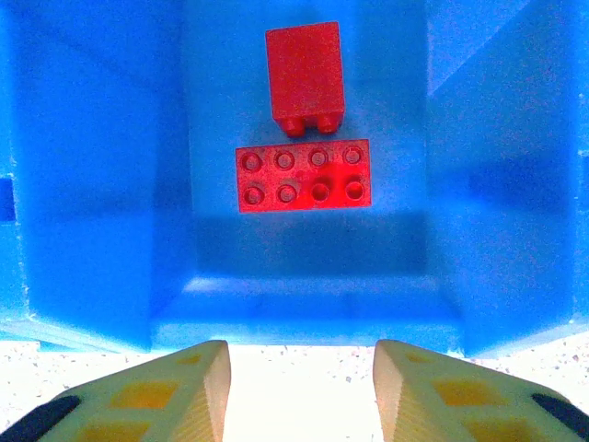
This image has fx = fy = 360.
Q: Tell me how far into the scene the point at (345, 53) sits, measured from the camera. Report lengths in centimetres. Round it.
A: 18
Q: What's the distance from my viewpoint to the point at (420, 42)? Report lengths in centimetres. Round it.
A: 18
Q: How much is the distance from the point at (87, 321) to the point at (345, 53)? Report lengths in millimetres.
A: 165
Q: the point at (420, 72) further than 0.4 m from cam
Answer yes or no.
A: No.
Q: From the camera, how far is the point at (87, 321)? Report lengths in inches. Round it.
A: 4
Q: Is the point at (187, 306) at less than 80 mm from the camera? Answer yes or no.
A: No.
